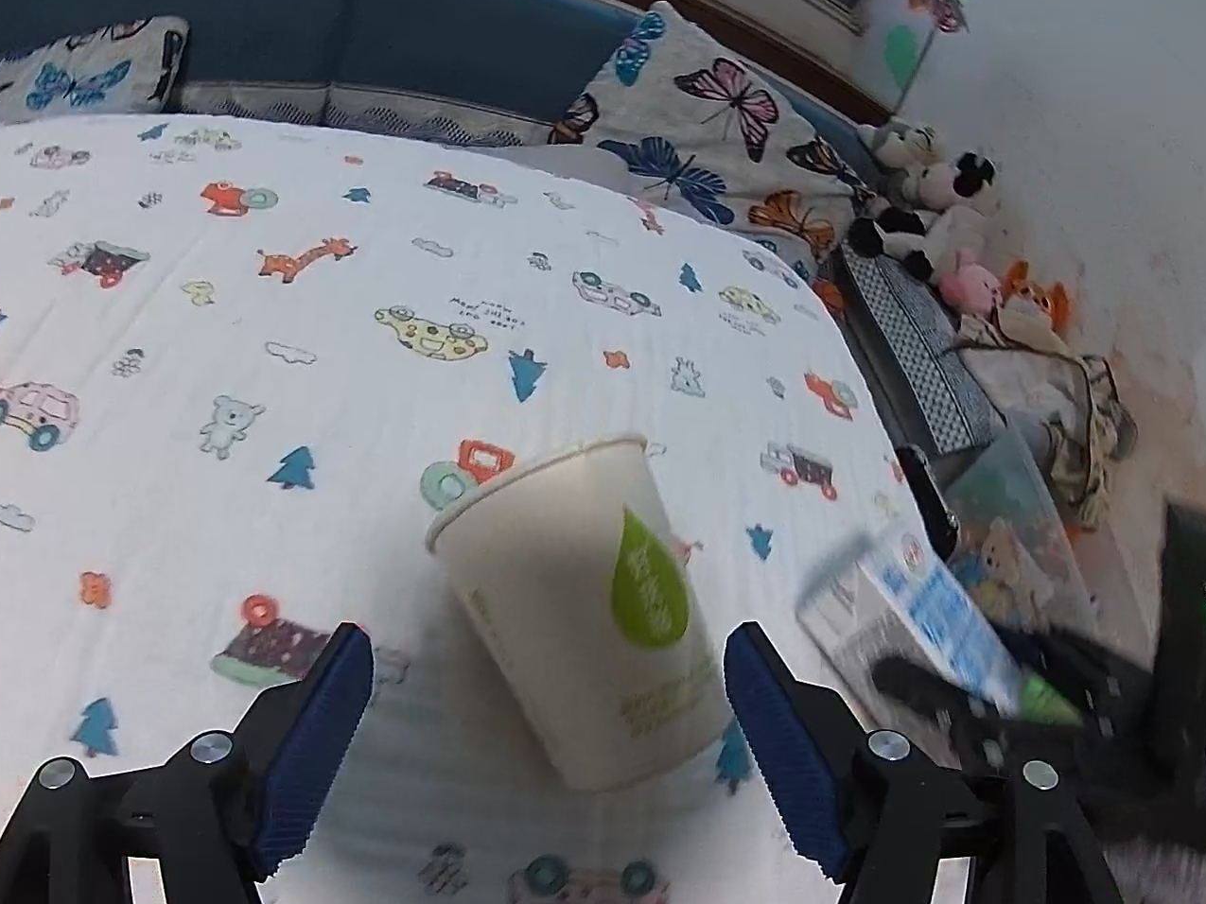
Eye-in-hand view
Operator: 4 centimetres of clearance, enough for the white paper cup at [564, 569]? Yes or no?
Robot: no
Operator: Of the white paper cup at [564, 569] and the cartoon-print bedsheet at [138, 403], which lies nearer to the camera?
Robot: white paper cup
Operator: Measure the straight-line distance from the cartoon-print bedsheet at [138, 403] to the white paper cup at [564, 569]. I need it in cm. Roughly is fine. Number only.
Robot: 17
